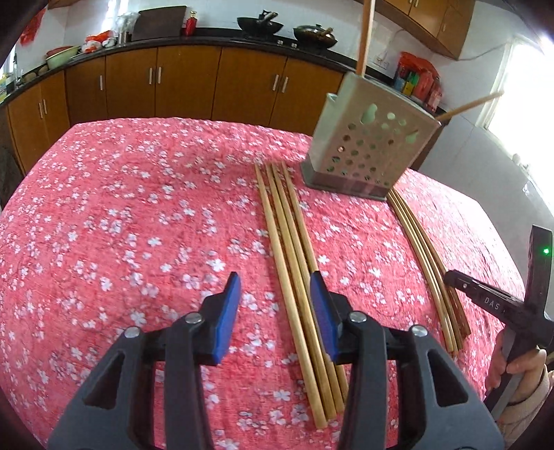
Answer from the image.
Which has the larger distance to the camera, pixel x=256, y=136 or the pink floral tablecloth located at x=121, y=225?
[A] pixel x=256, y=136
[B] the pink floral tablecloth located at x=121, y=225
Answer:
[A] pixel x=256, y=136
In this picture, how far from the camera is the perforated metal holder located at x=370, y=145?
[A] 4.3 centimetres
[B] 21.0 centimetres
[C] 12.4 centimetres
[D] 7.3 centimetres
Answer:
[B] 21.0 centimetres
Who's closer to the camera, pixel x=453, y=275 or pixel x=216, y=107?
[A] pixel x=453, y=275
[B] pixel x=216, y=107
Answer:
[A] pixel x=453, y=275
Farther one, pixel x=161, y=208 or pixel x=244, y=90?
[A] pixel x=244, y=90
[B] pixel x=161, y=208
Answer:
[A] pixel x=244, y=90
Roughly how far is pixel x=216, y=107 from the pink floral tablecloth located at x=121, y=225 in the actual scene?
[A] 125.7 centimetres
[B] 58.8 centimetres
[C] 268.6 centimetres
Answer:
[A] 125.7 centimetres
